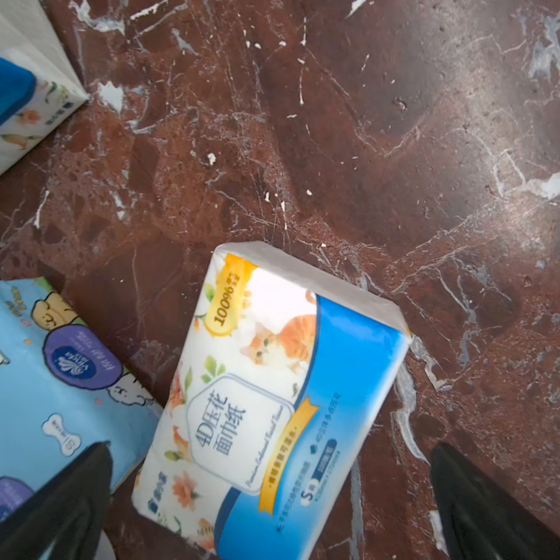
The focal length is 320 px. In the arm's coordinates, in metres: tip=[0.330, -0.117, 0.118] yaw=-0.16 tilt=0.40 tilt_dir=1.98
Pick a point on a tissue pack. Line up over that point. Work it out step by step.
Tissue pack: at (295, 350)
Spot straight below the gripper: (296, 397)
Error right in the image ≈ -0.001 m
Error up in the image ≈ 0.018 m
Image right, in the arm's axes = (cos(yaw), sin(yaw)) = (cos(-0.16), sin(-0.16)) = (0.987, -0.159)
Image up, in the arm's axes = (-sin(yaw), cos(yaw)) = (0.159, 0.987)
Move = error right × image right + error up × image up = -0.001 × (0.987, -0.159) + 0.018 × (0.159, 0.987) = (0.002, 0.018) m
Goal = tip + move = (0.330, -0.117) + (0.002, 0.018) = (0.332, -0.099) m
Distance to move = √(0.002² + 0.018²) = 0.018 m
Lined up already (within 0.02 m)? 0.018 < 0.02, so yes
